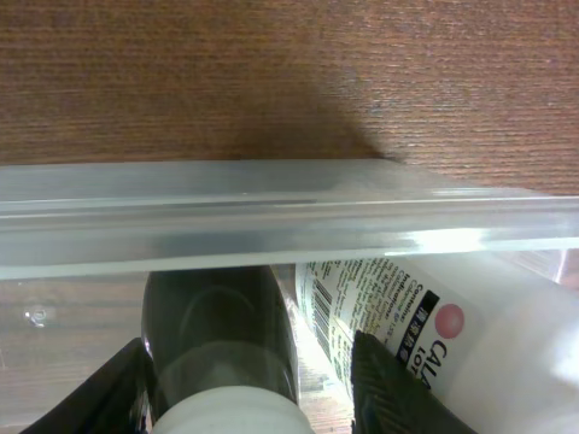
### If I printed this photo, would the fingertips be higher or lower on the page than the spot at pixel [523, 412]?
Higher.

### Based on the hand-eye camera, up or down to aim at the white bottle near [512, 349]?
Up.

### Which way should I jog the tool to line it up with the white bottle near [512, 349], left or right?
Right.

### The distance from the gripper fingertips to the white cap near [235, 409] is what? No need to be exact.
3 cm.

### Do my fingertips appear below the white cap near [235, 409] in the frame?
No.

